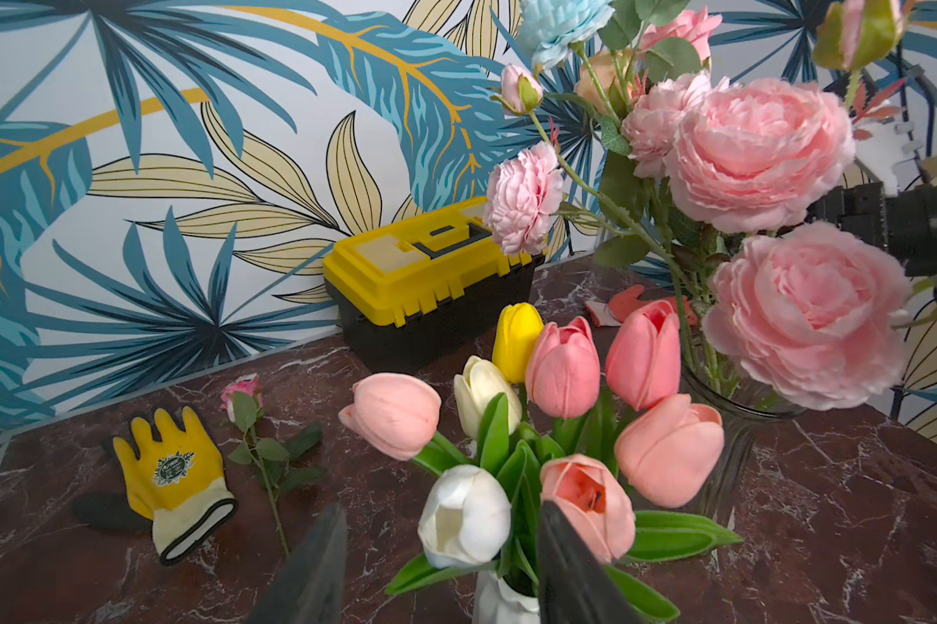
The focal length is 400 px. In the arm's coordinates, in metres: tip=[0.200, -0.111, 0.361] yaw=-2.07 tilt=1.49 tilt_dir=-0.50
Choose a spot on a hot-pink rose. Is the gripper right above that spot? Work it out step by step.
Hot-pink rose: pixel (812, 294)
Where the gripper would land: below the picture
Error right in the picture: about 0.164 m
Error up in the picture: about 0.095 m
Picture right, in the arm's axes = (cos(yaw), sin(yaw)) = (cos(-2.07), sin(-2.07)) = (-0.479, -0.878)
Picture up, in the arm's axes = (-sin(yaw), cos(yaw)) = (0.878, -0.479)
Move = error right * picture right + error up * picture up = 0.164 * (-0.479, -0.878) + 0.095 * (0.878, -0.479) = (0.005, -0.189) m
New position = tip + move = (0.200, -0.111) + (0.005, -0.189) = (0.205, -0.300) m
Distance to move = sqrt(0.005^2 + (-0.189)^2) = 0.189 m
Lined up (within 0.02 m)? 0.189 >= 0.02, so no
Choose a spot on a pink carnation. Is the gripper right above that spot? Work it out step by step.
Pink carnation: pixel (524, 187)
Where the gripper would land: below the picture
Error right in the picture: about 0.057 m
Error up in the picture: about 0.210 m
Picture right, in the arm's axes = (cos(yaw), sin(yaw)) = (cos(-2.07), sin(-2.07)) = (-0.479, -0.878)
Picture up, in the arm's axes = (-sin(yaw), cos(yaw)) = (0.878, -0.479)
Move = error right * picture right + error up * picture up = 0.057 * (-0.479, -0.878) + 0.210 * (0.878, -0.479) = (0.157, -0.151) m
New position = tip + move = (0.200, -0.111) + (0.157, -0.151) = (0.357, -0.262) m
Distance to move = sqrt(0.157^2 + (-0.151)^2) = 0.218 m
Lined up (within 0.02 m)? 0.218 >= 0.02, so no
